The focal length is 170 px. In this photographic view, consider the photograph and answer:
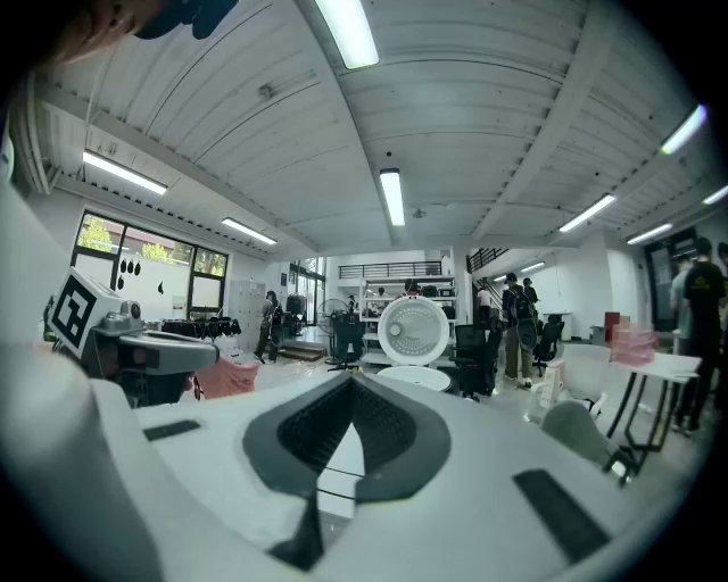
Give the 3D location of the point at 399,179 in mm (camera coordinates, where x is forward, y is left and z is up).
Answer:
(1544, -478, 1139)

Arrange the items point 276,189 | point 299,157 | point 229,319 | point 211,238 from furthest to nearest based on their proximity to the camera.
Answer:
point 211,238 > point 229,319 > point 276,189 > point 299,157

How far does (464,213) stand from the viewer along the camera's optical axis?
2549 mm

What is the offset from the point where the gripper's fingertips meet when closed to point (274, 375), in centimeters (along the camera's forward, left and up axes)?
(253.9, 134.4, -142.5)

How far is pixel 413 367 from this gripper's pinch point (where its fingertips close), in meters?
0.563

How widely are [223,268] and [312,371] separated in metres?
3.322

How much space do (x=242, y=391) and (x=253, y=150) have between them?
253.2cm

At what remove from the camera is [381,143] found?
142.3cm

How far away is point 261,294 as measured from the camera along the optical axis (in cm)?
432.0

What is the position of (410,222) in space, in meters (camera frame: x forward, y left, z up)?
(3.063, -1.088, 1.302)

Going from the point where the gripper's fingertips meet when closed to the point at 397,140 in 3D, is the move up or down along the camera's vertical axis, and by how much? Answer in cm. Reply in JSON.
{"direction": "up", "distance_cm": 155.5}

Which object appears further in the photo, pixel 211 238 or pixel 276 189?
pixel 211 238

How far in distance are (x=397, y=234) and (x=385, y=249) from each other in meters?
0.478

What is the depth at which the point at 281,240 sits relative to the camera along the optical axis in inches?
151.81

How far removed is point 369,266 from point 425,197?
10.123 ft

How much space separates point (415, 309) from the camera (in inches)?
24.96

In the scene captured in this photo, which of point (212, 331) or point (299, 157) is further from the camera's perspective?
point (212, 331)

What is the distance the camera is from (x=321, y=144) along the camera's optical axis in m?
1.429

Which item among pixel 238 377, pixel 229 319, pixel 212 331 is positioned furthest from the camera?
pixel 229 319

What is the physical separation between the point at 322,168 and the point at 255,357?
12.342 ft

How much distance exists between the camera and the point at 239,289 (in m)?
3.770

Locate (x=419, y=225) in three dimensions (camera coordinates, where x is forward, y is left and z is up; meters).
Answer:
(3.163, -1.310, 1.285)

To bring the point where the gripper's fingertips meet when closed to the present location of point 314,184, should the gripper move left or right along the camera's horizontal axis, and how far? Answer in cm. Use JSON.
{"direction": "left", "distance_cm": 50.8}

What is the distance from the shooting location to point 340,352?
274.1cm

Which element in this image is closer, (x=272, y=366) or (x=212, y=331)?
(x=212, y=331)

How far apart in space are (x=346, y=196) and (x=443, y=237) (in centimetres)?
246.3

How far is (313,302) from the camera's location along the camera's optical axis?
207.97 inches
